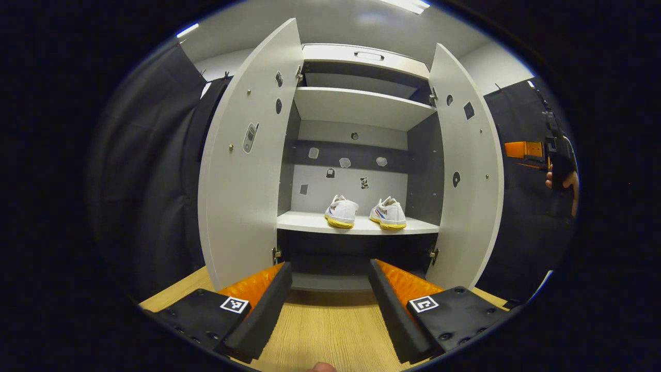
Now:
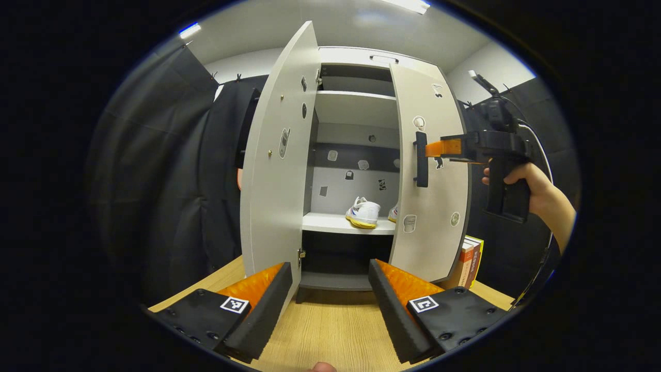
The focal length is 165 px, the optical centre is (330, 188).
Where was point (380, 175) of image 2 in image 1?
[362, 173]
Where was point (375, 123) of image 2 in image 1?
[359, 121]
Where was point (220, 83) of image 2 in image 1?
[207, 81]
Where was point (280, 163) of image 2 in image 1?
[245, 158]
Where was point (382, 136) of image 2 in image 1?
[365, 134]
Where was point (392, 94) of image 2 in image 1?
[376, 90]
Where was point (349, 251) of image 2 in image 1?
[330, 251]
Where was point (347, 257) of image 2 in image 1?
[328, 257]
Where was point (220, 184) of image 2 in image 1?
hidden
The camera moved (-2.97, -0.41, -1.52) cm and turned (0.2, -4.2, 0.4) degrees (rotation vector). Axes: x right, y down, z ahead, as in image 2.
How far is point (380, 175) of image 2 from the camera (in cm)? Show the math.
Same point in image 1: (362, 173)
Lens distortion: small
Corrected for the turn = (362, 173) rotated by (-0.2, 4.2, -0.4) degrees = (375, 173)
Parallax in x = 375 - 380 = -5 px, too small to triangulate
Estimated depth ~ 65.5 cm
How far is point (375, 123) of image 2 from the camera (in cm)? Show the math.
Same point in image 1: (359, 121)
Lens distortion: too large to triangulate
Estimated depth ~ 61.2 cm
